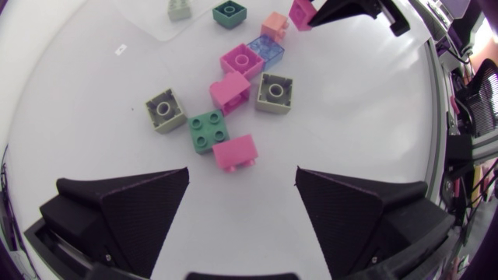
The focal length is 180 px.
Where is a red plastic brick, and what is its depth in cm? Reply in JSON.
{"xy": [236, 152], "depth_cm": 13.3}
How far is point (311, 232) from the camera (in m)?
0.143
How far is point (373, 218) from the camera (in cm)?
3.9
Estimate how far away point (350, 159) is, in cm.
16.3
